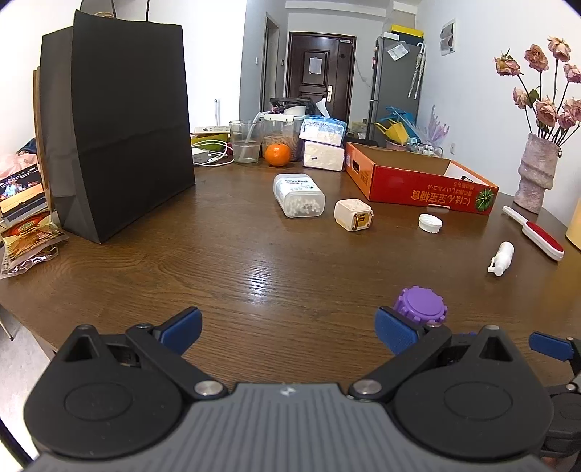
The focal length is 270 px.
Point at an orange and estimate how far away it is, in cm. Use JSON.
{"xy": [277, 154], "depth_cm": 62.7}
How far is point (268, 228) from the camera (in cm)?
37.7
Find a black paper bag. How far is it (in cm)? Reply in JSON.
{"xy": [113, 94], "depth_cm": 27.2}
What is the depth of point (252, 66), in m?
2.702
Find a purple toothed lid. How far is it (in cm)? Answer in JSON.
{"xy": [418, 304], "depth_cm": 23.4}
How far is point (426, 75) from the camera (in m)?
2.320
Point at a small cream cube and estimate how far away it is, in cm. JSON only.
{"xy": [354, 214], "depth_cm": 36.9}
